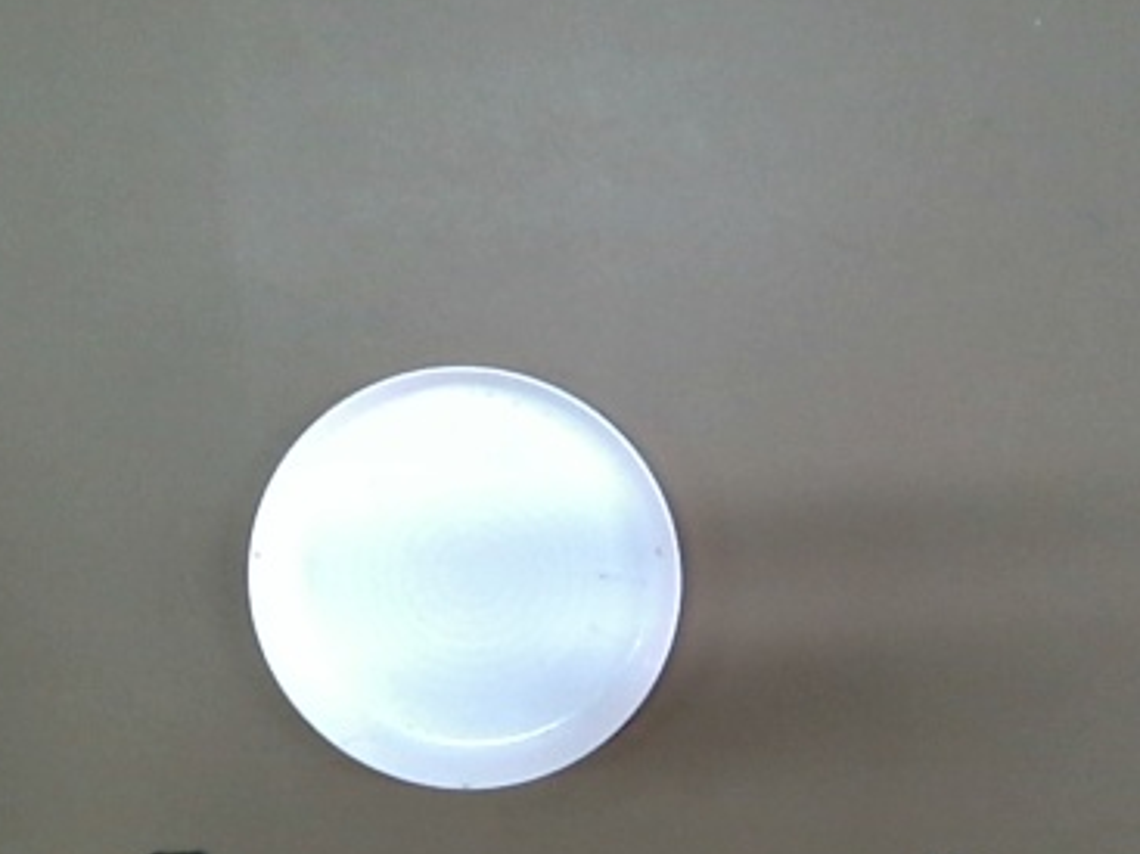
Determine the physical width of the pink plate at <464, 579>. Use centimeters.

18.6

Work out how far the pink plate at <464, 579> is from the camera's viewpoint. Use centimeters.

53.0

